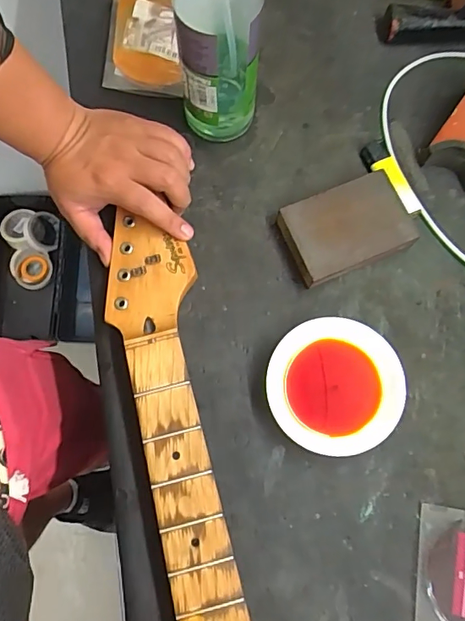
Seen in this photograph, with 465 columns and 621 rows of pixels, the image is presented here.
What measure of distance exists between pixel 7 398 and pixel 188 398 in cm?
20.2

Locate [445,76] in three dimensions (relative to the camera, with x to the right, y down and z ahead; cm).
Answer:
(20.5, -22.5, 45.8)

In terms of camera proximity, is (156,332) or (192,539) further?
(156,332)

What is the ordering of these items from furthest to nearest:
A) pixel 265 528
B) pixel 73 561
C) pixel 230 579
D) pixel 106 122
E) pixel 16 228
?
pixel 16 228, pixel 73 561, pixel 106 122, pixel 265 528, pixel 230 579

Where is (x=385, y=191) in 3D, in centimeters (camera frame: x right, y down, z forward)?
(13.1, -10.2, 40.8)

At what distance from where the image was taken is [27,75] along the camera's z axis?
358mm

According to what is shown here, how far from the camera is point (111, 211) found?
0.41m

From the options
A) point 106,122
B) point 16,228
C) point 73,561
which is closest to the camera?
point 106,122

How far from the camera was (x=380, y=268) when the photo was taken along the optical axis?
0.41 meters

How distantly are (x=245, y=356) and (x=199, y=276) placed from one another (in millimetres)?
81

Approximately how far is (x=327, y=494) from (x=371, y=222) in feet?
0.73

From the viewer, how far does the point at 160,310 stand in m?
0.39

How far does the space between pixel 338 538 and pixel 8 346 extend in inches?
15.05

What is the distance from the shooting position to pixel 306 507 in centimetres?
37.0

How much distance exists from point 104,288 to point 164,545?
8.10 inches

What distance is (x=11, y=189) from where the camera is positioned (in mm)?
1119

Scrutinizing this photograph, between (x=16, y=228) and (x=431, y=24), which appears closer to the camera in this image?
(x=431, y=24)

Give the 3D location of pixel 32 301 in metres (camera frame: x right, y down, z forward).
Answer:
(-0.487, -0.022, 1.159)

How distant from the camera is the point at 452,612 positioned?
1.114ft

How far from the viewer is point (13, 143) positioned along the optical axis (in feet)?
1.26

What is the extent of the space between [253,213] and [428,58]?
0.23 metres

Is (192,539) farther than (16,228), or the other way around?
(16,228)

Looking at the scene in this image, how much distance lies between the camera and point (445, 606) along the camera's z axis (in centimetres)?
34.3
